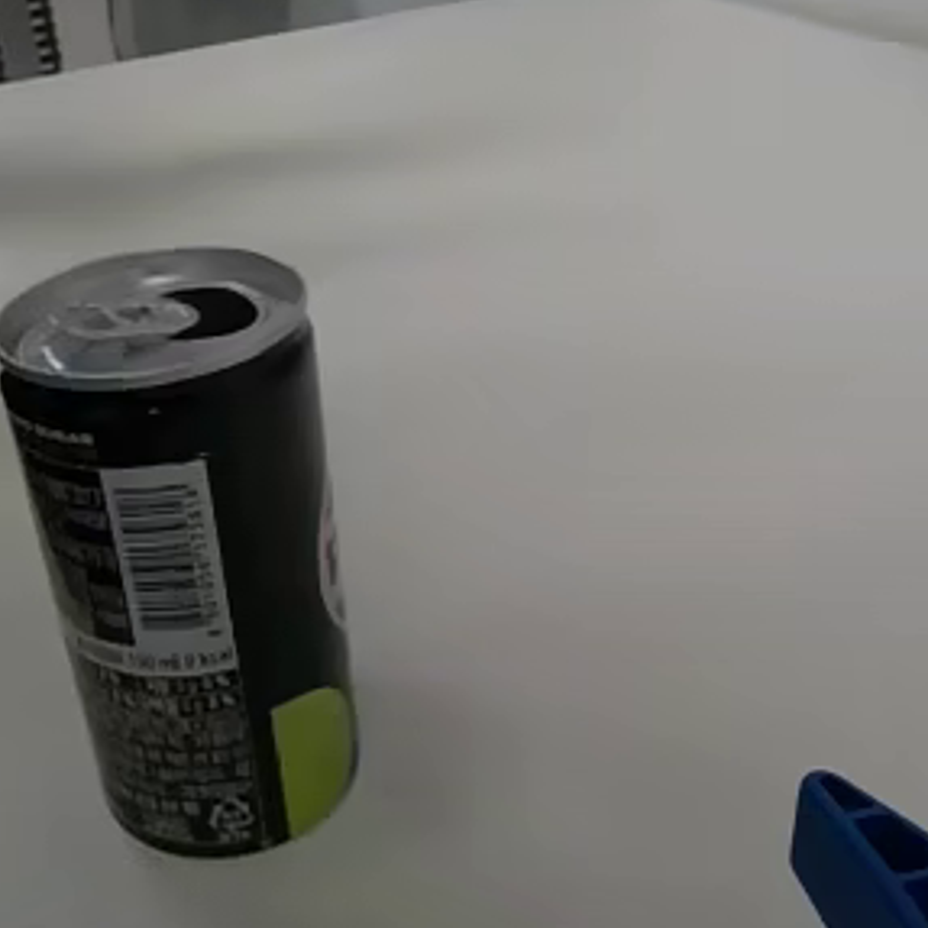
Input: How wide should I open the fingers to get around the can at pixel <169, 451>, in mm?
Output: approx. 49 mm
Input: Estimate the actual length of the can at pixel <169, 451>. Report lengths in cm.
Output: approx. 11.1 cm
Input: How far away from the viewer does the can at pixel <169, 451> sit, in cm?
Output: approx. 19.4 cm
